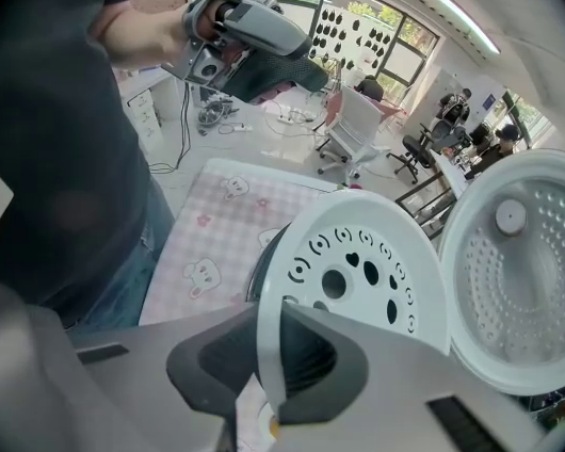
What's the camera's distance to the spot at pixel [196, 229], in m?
0.374 m

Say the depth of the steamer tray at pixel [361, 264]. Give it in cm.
14.3 cm

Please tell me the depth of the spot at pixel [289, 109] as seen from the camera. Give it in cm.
230.7 cm

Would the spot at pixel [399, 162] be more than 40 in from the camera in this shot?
yes

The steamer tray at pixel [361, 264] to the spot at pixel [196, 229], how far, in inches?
14.7 in

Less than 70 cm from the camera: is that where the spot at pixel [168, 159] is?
no

